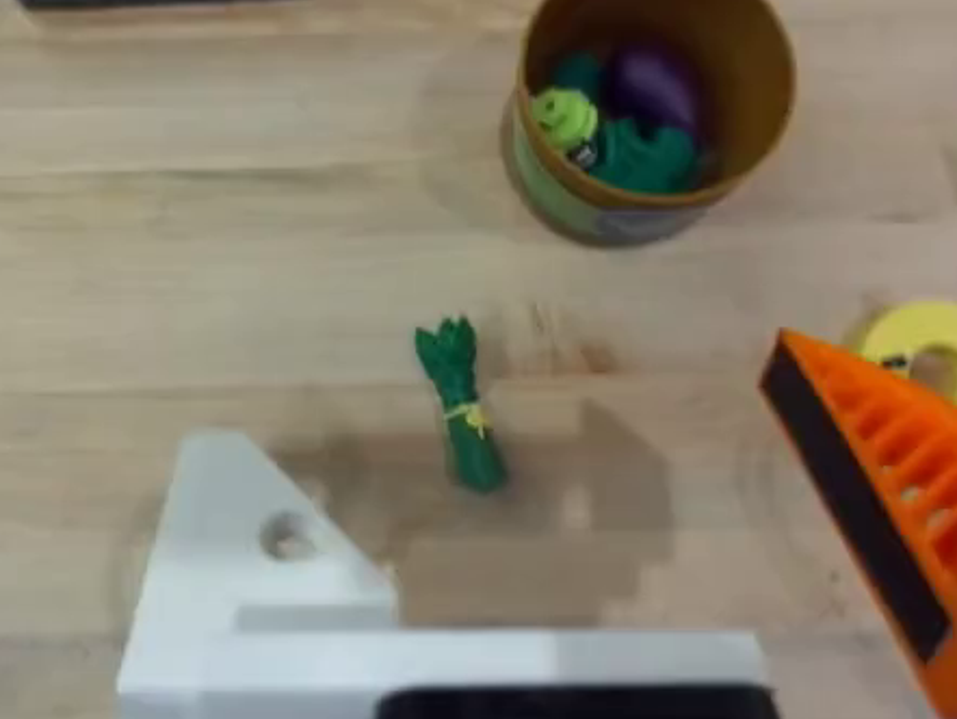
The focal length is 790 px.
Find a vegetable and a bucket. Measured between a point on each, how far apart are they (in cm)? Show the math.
Vegetable: pixel (460, 403), depth: about 45.7 cm
Bucket: pixel (646, 94), depth: about 45.8 cm
Difference across the image: about 21.0 cm
Depth difference = 45.8 - 45.7 = 0.1 cm
Straight-line distance = sqrt(difference across the image^2 + depth difference^2) = sqrt(21.0^2 + 0.1^2) = 21.0 cm
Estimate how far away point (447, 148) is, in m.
0.500
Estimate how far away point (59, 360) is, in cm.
47.1
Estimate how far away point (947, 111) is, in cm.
50.0
